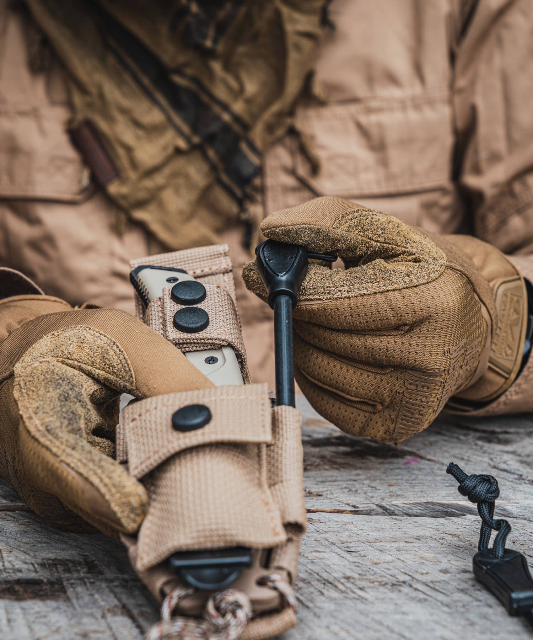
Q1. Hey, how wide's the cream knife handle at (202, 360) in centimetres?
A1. 3.6 cm

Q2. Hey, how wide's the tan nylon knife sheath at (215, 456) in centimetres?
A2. 6.5 cm

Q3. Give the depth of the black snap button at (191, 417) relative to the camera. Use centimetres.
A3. 34.3 cm

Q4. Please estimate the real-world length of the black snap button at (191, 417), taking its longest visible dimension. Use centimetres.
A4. 1.5 cm

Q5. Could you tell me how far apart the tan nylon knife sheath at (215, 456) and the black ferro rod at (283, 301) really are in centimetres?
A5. 10.1 cm

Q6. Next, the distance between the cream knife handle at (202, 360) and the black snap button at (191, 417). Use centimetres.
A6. 8.4 cm

